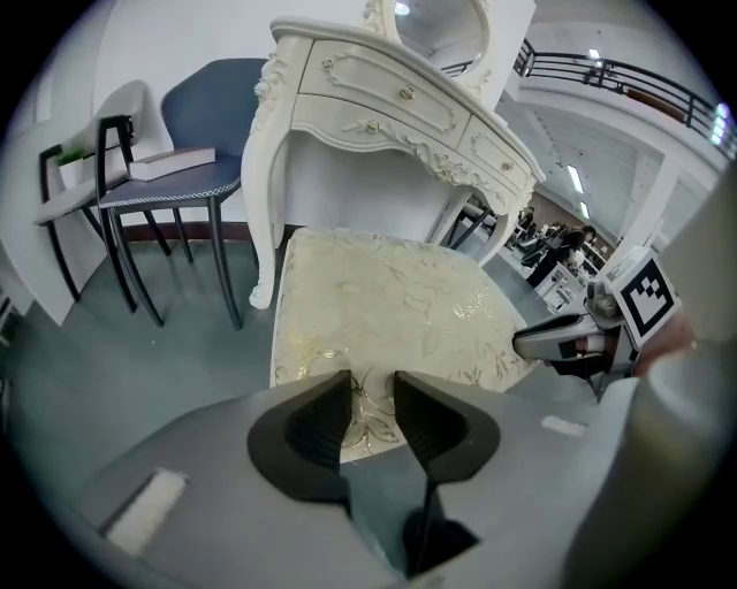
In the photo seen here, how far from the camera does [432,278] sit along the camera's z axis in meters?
0.20

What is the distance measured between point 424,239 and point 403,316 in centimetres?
108.5

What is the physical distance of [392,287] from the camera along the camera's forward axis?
0.17m

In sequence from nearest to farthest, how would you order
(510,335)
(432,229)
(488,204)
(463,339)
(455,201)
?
1. (463,339)
2. (510,335)
3. (488,204)
4. (455,201)
5. (432,229)

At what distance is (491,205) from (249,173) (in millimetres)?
718

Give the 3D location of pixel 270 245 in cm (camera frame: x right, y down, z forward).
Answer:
(-27.1, -12.4, 41.6)

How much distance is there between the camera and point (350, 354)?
0.12 m

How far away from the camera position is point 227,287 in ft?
1.21

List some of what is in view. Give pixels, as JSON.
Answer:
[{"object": "chair", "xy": [203, 116]}]

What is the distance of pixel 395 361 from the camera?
12.9 centimetres

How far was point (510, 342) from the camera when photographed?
0.18m

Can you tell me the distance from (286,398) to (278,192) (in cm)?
75.4

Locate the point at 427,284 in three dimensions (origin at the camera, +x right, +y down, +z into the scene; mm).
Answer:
(64, -9, 192)

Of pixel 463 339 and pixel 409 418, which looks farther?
pixel 463 339

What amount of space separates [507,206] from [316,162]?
783 mm

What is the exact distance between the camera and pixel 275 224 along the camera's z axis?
68.5 cm

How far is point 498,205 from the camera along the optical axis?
51.0cm

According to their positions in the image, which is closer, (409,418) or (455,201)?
(409,418)
